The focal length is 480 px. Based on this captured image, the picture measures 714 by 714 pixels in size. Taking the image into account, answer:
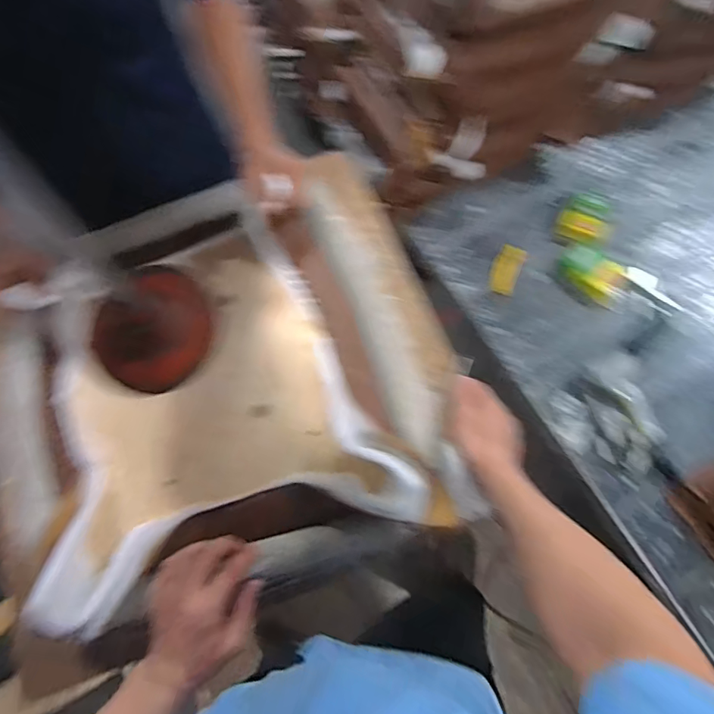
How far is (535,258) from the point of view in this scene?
3.507 feet

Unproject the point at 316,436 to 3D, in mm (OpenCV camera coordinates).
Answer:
(-57, 105, 633)

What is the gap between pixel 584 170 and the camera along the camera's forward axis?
119.0cm

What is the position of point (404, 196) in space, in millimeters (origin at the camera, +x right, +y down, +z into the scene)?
(100, -356, 1060)

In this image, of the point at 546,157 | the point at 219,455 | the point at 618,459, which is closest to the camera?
the point at 219,455

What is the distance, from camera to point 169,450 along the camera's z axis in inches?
24.01

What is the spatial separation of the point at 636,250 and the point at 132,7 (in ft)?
3.54

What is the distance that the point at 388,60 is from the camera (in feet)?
3.14

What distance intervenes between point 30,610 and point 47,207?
54.3 cm

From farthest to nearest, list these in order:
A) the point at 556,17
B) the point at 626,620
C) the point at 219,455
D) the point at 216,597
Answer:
1. the point at 556,17
2. the point at 219,455
3. the point at 216,597
4. the point at 626,620

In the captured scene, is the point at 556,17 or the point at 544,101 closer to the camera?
the point at 556,17

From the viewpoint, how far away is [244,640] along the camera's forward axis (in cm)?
51.2

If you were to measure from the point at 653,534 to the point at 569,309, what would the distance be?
1.456 ft

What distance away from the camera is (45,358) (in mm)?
633

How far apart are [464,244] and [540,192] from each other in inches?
8.58

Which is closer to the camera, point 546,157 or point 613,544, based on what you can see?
point 613,544

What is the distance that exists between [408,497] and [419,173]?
73.0 centimetres

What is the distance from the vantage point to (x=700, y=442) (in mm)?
954

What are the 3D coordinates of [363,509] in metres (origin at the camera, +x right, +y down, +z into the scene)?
(0.005, 0.171, 0.544)

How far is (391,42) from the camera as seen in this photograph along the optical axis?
3.018ft

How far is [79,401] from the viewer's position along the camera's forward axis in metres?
0.62

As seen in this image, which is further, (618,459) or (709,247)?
(709,247)

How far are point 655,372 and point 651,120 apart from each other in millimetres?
768
